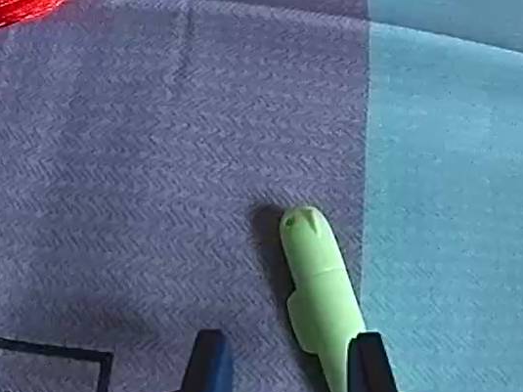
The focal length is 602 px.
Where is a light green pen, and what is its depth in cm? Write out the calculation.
Pixel: (317, 290)
Endpoints: (290, 326), (359, 303)
Size in the image = √((359 − 290)² + (326 − 303)²) = 73 px
Real size ≈ 1.8 cm
Distance = focal length × real size / size in the image = 602 × 1.8 / 73 = 14.8 cm
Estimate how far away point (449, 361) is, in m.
0.15
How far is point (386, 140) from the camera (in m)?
0.18
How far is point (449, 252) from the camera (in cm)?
16.7
